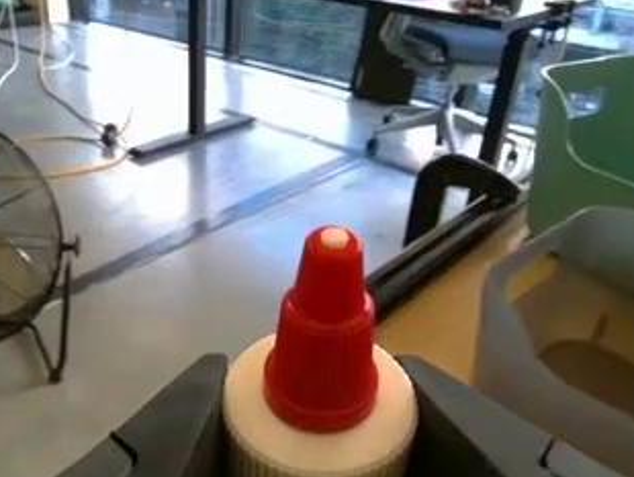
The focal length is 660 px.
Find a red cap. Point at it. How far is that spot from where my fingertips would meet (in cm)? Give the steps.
Where the fingertips would meet: at (306, 384), depth ≈ 11.0 cm
Red cap: at (318, 387), depth ≈ 8.6 cm
Forward = object depth - fingertip depth = 8.6 - 11.0 = -2.4 cm
Right of the fingertips ≈ -0.1 cm
Down from the fingertips ≈ -0.4 cm
Total distance = √(forward² + right² + down²) = √((-2.4)² + (-0.1)² + (-0.4)²) = 2.4 cm
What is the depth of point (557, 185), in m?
0.444
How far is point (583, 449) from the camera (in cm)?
26.4
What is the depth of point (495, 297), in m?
0.283
